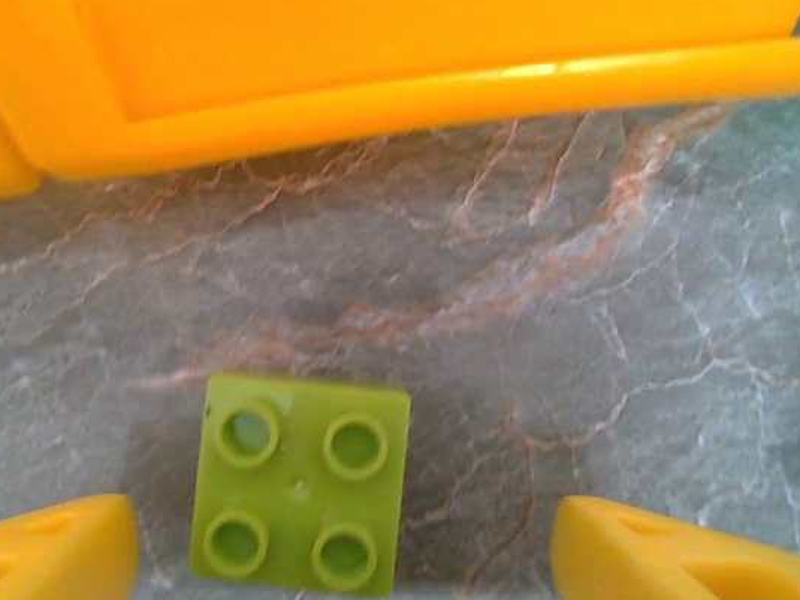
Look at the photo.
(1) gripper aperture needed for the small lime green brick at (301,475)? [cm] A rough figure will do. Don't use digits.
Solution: Three centimetres
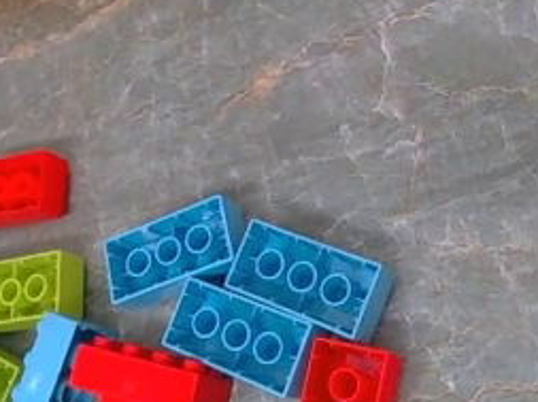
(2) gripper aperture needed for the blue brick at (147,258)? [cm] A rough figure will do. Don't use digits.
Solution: Three centimetres
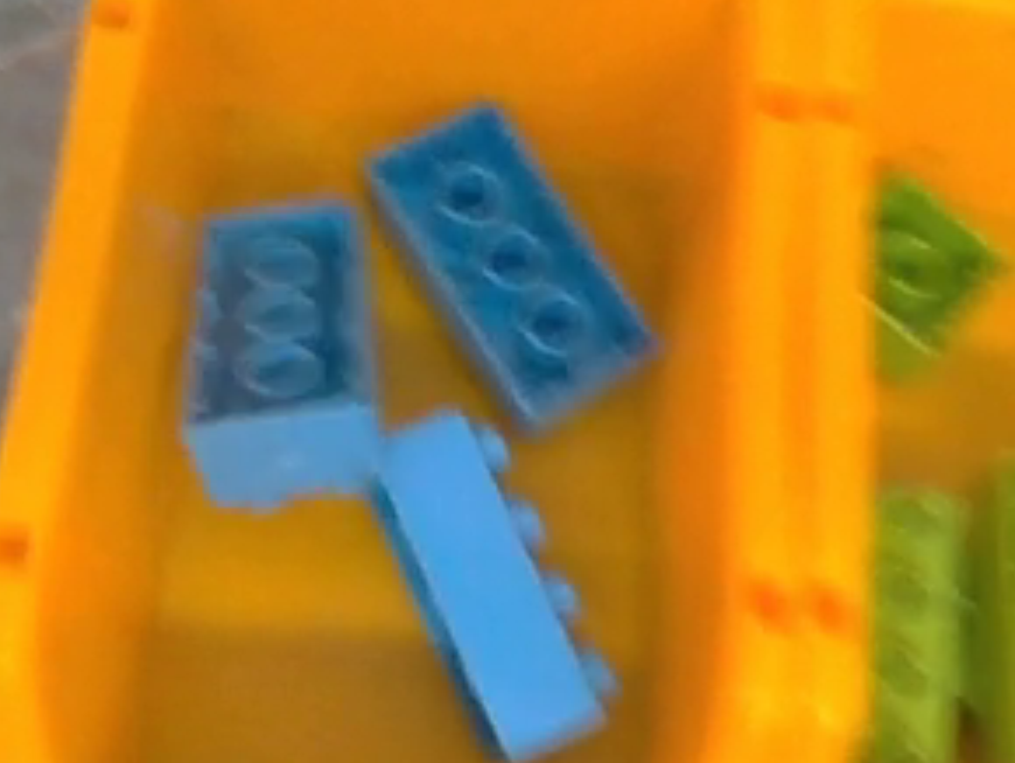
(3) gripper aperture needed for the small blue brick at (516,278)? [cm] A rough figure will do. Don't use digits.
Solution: Three centimetres
